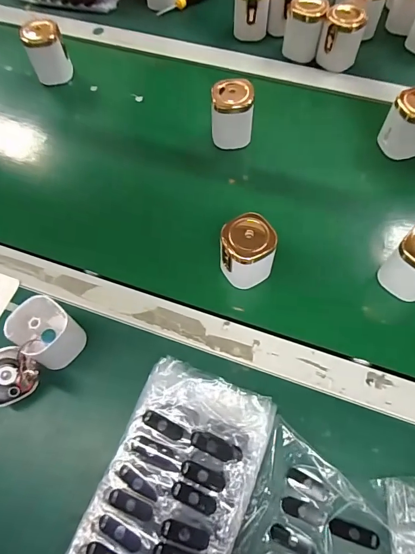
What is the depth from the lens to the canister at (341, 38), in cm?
59.6
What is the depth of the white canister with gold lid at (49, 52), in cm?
59.8
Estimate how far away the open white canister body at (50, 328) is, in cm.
40.2
